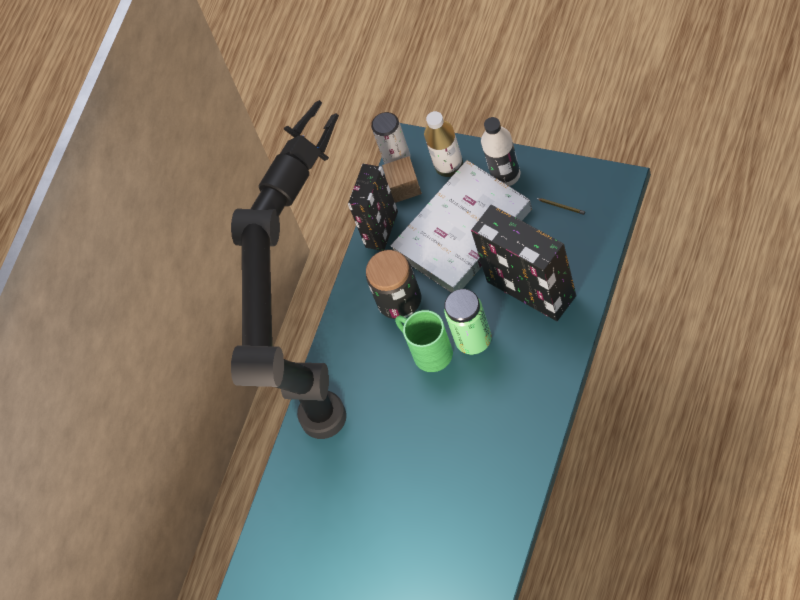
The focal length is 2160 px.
Please determine how far apart point column 409, row 332 and the mug at column 426, row 340 are. In metres, please. Digits only.
0.07

Need depth of the mug at column 426, row 340 from the camera. In metres, please. Digits only.
3.97

I want to know how far the book at column 452, row 223 is from the camera. In metres, please. Digits only.
4.04

Judge whether the bottle at column 500, row 152 lies more than 7m away from the camera. True or false?
false

I want to know how far the book at column 452, row 223 is from the can at column 389, row 137. In metres, please. Digits only.
0.20

Where along the depth axis is the can at column 389, row 137, counting from the camera, in metres? Digits only.
4.05

distance from camera to point column 318, row 378, in metres? Digits only.
3.76

What's the depth of point column 574, row 348 in this frame, in metres? Digits only.
3.91

